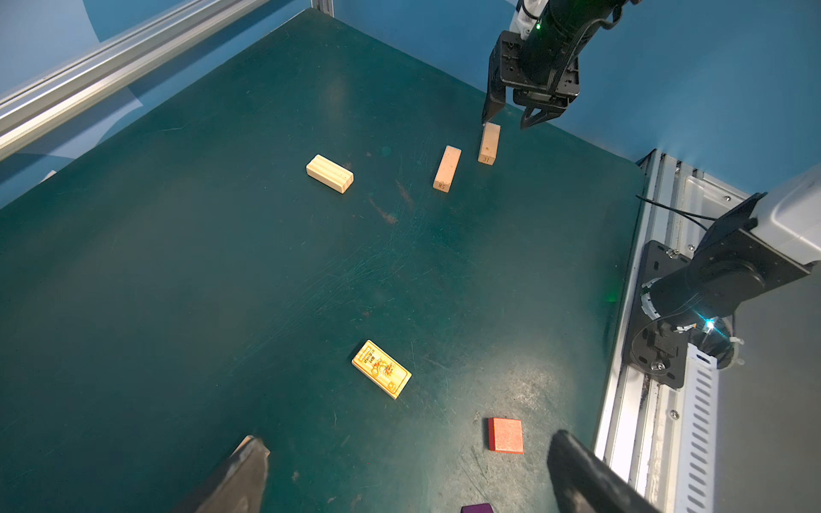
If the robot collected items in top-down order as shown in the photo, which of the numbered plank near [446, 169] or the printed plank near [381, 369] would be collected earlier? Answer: the numbered plank
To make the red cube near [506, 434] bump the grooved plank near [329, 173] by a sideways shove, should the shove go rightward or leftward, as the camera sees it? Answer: leftward
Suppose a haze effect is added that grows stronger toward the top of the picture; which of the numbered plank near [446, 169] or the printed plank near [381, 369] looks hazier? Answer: the numbered plank
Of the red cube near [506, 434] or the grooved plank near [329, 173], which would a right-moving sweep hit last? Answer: the red cube
